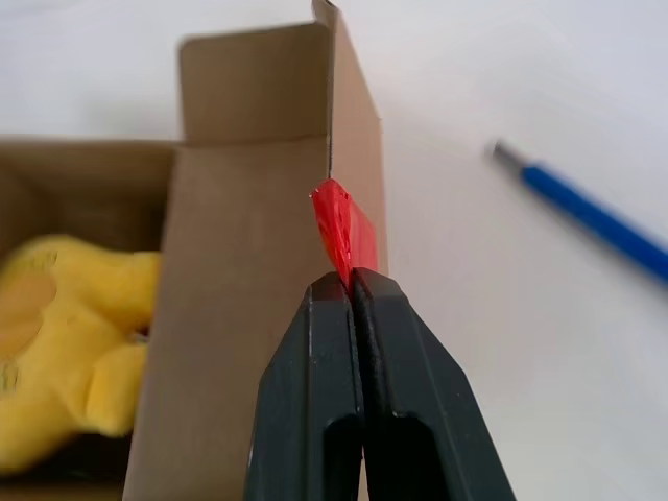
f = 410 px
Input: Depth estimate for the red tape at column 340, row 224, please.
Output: about 0.092 metres
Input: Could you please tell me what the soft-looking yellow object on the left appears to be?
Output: It appears to be a yellow plush toy.
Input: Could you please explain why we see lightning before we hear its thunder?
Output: We see lightning first because light travels much faster than sound.
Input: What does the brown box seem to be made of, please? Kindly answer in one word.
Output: Cardboard
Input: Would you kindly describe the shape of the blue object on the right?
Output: It is long and thin, like a stick.
